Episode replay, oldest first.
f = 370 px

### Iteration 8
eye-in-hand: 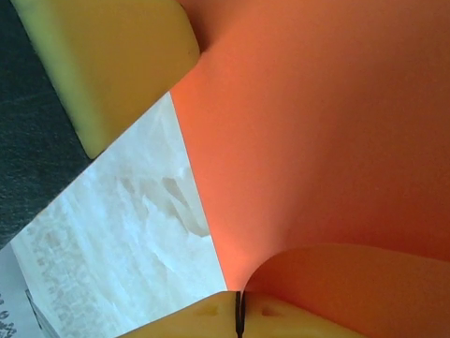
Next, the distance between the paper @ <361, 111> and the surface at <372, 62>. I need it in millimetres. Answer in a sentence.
The distance separating the paper @ <361, 111> and the surface at <372, 62> is roughly 9mm.


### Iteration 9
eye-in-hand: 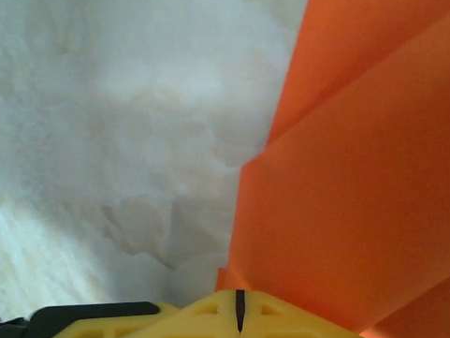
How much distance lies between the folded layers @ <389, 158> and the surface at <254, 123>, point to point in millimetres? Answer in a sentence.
The distance of the folded layers @ <389, 158> from the surface at <254, 123> is about 37mm.

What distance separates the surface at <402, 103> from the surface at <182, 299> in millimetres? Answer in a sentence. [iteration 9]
Between the surface at <402, 103> and the surface at <182, 299>, the distance is 107mm.

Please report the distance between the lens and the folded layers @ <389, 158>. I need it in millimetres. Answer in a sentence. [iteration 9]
The z-distance from the camera to the folded layers @ <389, 158> is 74mm.


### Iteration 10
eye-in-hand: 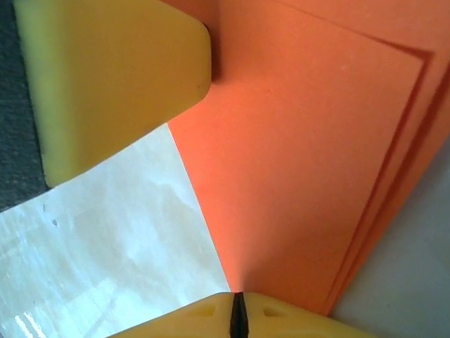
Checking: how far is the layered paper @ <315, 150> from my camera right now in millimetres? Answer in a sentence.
The camera is separated from the layered paper @ <315, 150> by 70mm.

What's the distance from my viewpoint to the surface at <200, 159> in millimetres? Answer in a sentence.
Along the camera's viewing axis, the surface at <200, 159> is 92mm out.

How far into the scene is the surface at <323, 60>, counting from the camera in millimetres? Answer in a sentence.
The estimated depth of the surface at <323, 60> from the camera is 64mm.

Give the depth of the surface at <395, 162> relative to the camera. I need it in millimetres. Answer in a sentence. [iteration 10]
Measured from the camera, the surface at <395, 162> is 61mm away.

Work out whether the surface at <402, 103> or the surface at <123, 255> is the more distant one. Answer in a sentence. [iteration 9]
Of the surface at <402, 103> and the surface at <123, 255>, the one sitting further away is the surface at <123, 255>.

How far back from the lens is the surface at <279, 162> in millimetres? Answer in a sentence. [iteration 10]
The surface at <279, 162> appears at a camera distance of 76mm.

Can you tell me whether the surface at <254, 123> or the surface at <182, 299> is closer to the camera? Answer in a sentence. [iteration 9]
Comparing the surface at <254, 123> with the surface at <182, 299>, the nearer to the camera is the surface at <254, 123>.

